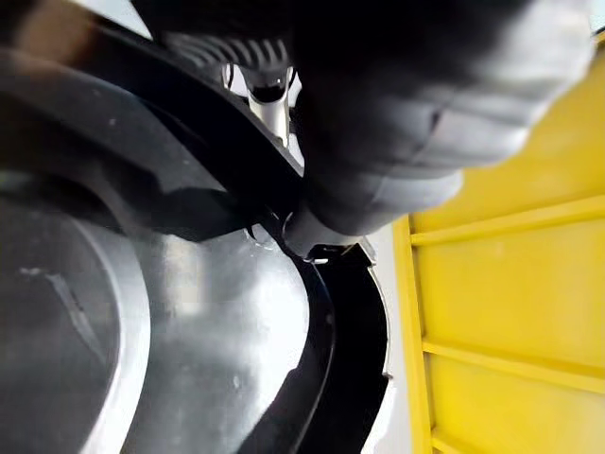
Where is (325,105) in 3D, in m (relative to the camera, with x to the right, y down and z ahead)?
(0.003, -0.028, 0.063)

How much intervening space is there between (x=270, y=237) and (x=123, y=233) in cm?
7.1

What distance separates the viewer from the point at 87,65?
118 millimetres

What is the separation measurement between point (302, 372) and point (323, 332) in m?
0.02

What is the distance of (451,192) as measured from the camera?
74mm

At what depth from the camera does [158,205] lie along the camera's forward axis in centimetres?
14.0

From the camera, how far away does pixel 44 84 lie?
0.12 metres

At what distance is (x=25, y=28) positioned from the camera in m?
0.10

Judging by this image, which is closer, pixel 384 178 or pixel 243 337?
pixel 384 178

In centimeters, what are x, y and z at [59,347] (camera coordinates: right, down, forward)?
(-10.5, 4.7, 11.8)

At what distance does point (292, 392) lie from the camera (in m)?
0.14

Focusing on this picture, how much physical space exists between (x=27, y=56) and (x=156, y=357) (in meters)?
0.14

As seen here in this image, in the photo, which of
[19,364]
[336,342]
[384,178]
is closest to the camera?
[384,178]

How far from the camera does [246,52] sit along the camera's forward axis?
0.291ft

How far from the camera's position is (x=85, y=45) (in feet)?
0.35

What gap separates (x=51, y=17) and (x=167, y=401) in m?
0.16

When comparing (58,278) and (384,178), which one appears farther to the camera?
(58,278)

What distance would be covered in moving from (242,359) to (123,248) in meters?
0.08

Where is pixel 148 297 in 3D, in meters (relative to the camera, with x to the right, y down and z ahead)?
(-0.076, 0.030, 0.135)

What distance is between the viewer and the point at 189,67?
110mm

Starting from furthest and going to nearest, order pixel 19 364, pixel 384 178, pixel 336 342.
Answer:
pixel 336 342, pixel 19 364, pixel 384 178

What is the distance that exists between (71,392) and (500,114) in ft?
0.57

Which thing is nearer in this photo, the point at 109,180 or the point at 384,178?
the point at 384,178
